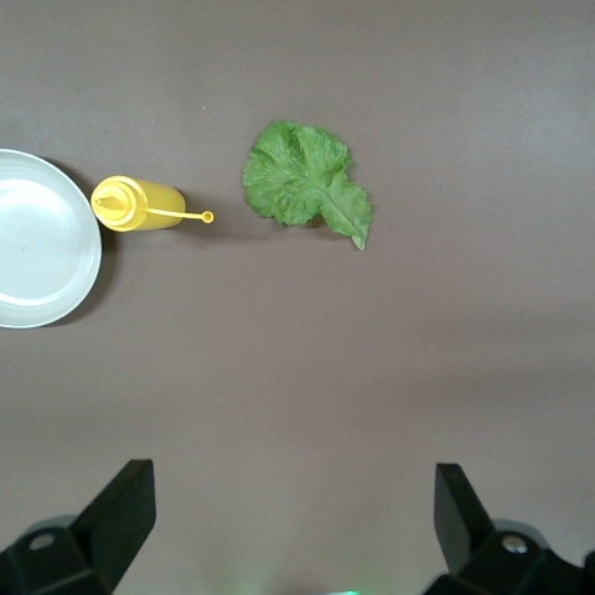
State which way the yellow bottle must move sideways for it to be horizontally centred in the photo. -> Right.
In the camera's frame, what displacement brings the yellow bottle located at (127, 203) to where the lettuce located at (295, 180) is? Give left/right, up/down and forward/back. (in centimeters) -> 13.3 centimetres to the right; 5.3 centimetres up; 13.6 centimetres forward.
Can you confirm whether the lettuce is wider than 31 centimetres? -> No.
